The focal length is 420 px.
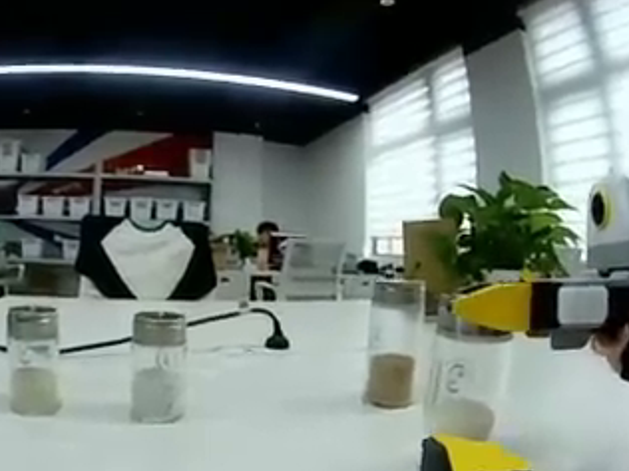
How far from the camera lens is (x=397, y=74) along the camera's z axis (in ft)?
12.780

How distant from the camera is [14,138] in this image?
4093mm

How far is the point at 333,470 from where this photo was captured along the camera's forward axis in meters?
0.251

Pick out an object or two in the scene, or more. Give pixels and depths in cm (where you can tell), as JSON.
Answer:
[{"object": "black cable", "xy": [90, 348]}, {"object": "plant", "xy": [512, 227], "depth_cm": 90.0}]

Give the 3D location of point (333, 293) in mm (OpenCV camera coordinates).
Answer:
(134, 385, 2830)

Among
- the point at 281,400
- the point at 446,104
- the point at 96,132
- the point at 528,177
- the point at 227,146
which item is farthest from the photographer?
the point at 227,146

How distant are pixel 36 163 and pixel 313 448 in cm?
519.1

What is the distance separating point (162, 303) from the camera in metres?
1.036

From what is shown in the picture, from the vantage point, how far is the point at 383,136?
424.7 centimetres

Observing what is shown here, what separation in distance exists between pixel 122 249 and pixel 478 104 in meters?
2.800

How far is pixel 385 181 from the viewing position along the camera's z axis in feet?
13.766

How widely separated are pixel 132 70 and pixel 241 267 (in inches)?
78.24

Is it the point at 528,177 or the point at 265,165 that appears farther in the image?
the point at 265,165

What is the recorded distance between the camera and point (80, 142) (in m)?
4.421

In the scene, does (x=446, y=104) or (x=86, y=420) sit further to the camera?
(x=446, y=104)

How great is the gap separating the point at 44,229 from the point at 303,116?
11.513 ft

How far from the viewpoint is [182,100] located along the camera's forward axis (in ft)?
14.944

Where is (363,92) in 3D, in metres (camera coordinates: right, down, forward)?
(0.590, -1.539, 4.376)
